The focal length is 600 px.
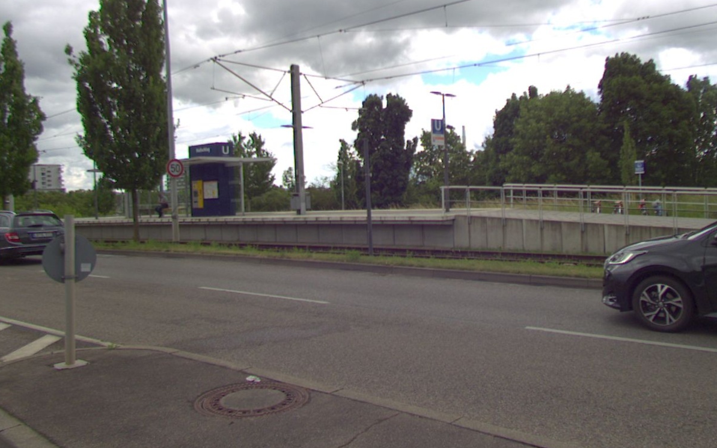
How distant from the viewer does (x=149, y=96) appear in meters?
20.5

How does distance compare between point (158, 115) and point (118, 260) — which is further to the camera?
point (158, 115)

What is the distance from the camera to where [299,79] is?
26.2 meters

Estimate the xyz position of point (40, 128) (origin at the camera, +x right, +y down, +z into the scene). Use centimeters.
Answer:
(-1524, -444, 2925)

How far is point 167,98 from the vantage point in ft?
62.6

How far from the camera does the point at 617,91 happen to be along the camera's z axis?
122 feet

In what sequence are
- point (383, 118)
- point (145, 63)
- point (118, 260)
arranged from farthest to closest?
1. point (383, 118)
2. point (145, 63)
3. point (118, 260)

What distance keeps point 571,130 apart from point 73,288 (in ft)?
110

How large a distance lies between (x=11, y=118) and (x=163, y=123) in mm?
10991

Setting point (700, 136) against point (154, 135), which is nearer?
point (154, 135)

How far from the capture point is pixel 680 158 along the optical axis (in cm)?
3756

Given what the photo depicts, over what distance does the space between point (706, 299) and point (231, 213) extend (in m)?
25.8

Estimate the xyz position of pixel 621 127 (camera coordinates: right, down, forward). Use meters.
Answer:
(16.70, -5.95, 37.12)

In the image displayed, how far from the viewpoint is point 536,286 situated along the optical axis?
9957 mm

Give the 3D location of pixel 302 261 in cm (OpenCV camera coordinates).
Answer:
(-129, 83, 1387)

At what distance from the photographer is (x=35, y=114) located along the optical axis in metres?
28.7

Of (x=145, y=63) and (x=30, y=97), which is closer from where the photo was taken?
(x=145, y=63)

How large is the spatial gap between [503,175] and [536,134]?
7126 millimetres

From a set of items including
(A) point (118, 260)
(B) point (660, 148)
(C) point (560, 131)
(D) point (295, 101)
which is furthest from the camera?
(C) point (560, 131)

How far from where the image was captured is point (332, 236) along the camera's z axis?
74.0 feet

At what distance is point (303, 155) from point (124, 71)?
27.7 ft

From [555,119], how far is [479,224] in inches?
884

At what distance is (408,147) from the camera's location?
177 feet
